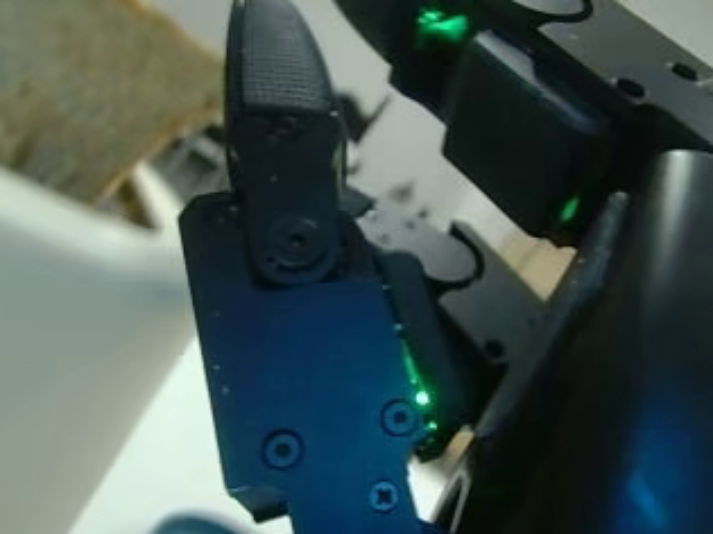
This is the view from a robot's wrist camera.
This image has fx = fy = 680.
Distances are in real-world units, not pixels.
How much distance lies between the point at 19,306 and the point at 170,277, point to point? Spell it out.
Three centimetres
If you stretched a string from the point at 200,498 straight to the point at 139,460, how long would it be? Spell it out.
Four centimetres
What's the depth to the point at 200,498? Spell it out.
Thirty-eight centimetres
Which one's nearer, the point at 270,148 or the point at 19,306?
The point at 270,148
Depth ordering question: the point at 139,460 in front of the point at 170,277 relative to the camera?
Nope
